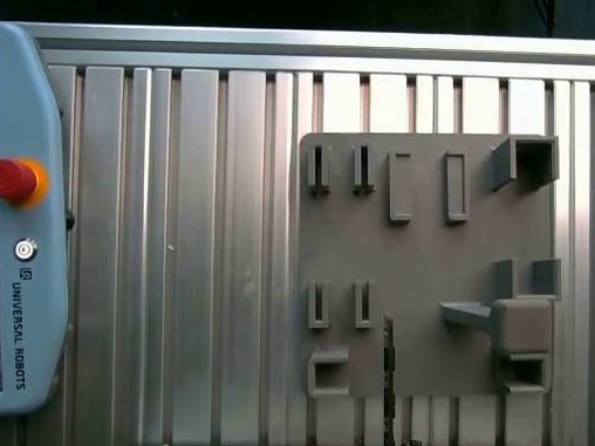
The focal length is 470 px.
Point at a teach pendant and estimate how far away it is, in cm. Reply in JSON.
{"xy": [20, 226], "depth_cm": 33.6}
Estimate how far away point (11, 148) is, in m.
0.335
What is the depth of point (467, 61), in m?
0.396
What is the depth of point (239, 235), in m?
0.382
